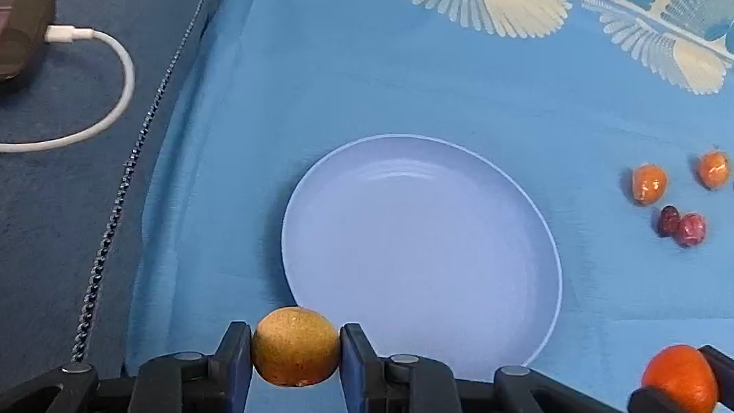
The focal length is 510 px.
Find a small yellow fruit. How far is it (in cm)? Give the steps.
Pixel: (296, 346)
Edges: (296, 307), (296, 385)
Apparent size = 385 - 307 = 78 px
Physical size ~ 2.2 cm
Depth = focal length * physical size / apparent size = 510 * 2.2 / 78 = 14.4 cm
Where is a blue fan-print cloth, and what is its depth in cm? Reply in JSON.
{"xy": [330, 61], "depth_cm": 46.7}
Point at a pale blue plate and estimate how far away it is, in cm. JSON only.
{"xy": [406, 237], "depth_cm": 35.6}
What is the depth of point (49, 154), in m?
0.23
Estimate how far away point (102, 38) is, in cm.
22.5
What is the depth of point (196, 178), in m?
0.36
